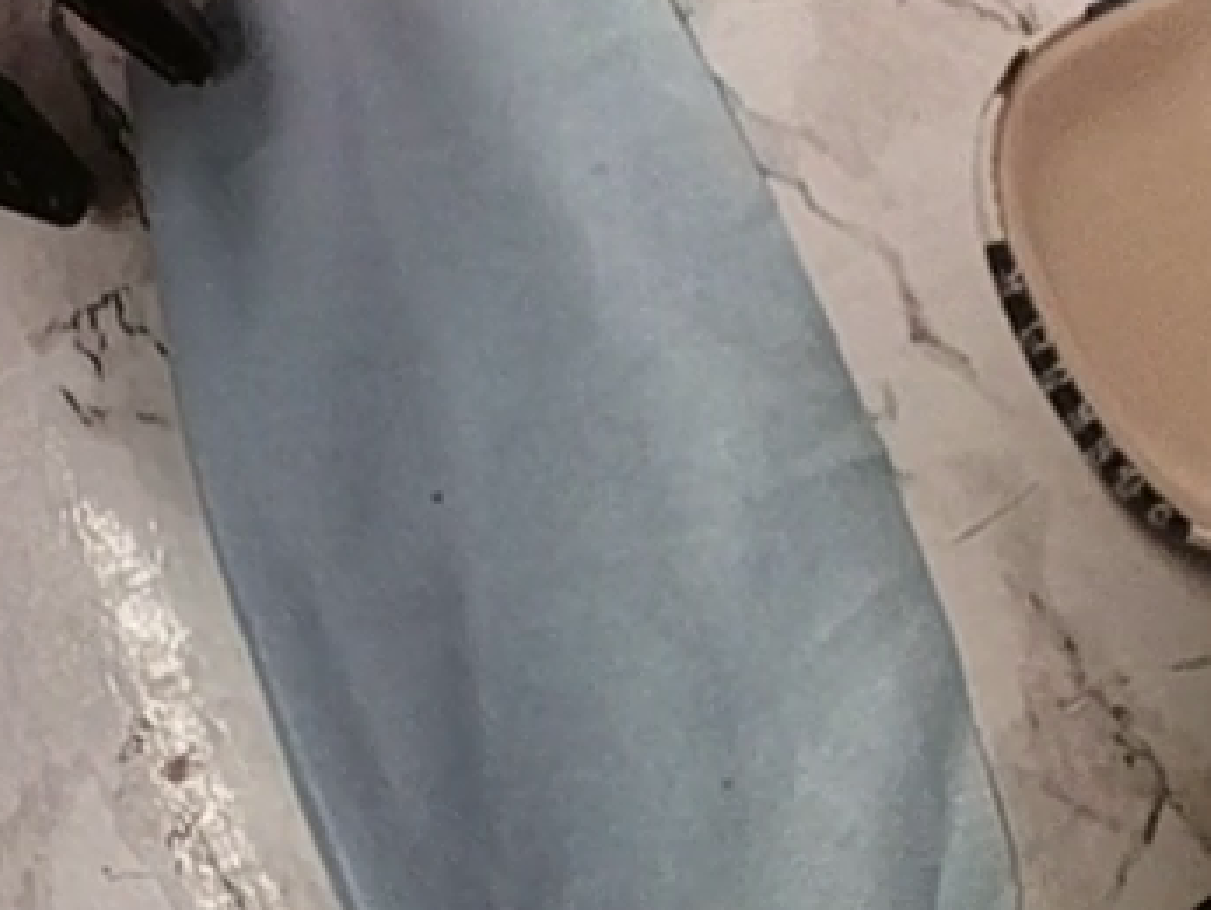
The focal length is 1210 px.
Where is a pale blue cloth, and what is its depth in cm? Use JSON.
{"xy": [593, 614], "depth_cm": 12.4}
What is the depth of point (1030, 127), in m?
0.104
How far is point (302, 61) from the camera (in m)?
0.141
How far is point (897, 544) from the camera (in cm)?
12.2
